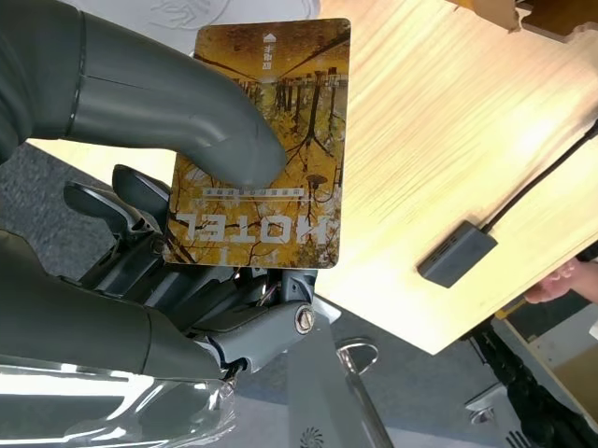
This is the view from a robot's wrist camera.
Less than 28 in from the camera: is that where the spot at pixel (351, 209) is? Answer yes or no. Yes.
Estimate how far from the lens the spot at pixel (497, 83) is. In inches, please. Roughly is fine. 12 in, roughly.
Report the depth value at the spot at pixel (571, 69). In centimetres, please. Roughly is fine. Close to 30 cm.
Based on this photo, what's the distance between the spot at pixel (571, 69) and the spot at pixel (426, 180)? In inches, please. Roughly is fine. ~5 in
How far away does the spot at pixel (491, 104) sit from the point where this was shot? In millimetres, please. I'd say 303 mm.
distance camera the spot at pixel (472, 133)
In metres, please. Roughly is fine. The depth is 0.32 m.
